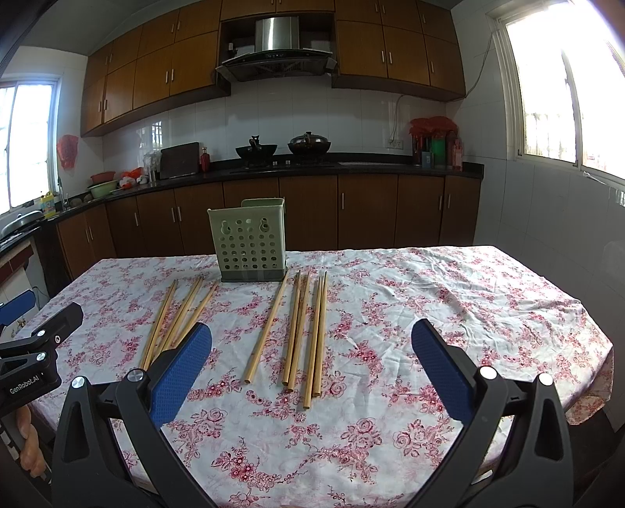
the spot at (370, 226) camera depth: 1.62 m
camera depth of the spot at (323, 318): 0.33 m
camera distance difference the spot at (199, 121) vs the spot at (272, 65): 0.38 m
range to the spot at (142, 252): 1.62 m
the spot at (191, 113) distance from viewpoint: 1.74 m
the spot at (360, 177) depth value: 1.49 m
